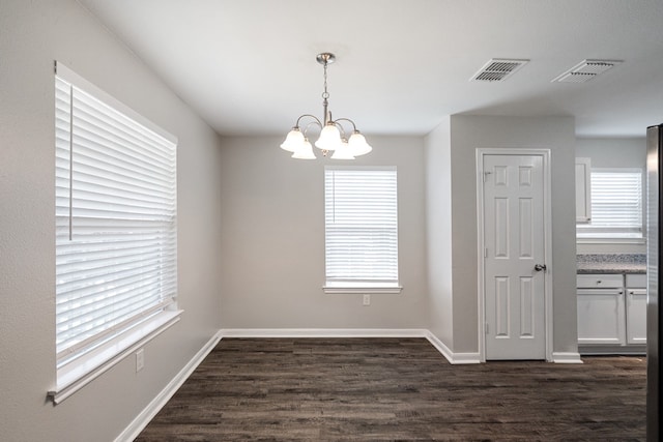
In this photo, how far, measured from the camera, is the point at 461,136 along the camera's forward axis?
371 centimetres

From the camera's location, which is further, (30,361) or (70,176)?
(70,176)

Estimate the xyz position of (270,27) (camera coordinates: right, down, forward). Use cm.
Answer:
(-35, -113, 205)

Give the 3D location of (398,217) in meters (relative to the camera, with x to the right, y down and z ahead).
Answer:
(0.88, -0.04, 4.63)

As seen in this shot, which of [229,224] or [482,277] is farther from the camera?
[229,224]

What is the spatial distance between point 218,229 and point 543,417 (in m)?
3.78

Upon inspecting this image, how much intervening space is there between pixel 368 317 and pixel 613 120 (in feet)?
11.9

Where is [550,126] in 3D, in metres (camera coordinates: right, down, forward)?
(2.31, -1.00, 3.73)

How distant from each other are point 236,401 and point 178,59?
264cm

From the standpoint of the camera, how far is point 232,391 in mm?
3031

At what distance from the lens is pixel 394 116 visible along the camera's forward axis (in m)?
3.77

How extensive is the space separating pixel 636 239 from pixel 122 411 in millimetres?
5839

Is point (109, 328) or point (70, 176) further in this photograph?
point (109, 328)

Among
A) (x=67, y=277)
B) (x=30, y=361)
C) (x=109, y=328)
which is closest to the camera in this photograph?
(x=30, y=361)

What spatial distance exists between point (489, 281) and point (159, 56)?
3564 mm

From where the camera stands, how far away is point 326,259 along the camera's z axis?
183 inches

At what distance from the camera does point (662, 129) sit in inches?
54.1

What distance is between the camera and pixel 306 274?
4.60m

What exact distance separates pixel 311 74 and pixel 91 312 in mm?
2135

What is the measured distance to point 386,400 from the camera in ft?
9.50

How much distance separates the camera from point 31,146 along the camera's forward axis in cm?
155

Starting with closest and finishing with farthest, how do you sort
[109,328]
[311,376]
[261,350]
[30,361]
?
[30,361] < [109,328] < [311,376] < [261,350]

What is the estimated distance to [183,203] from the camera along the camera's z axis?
3.32m
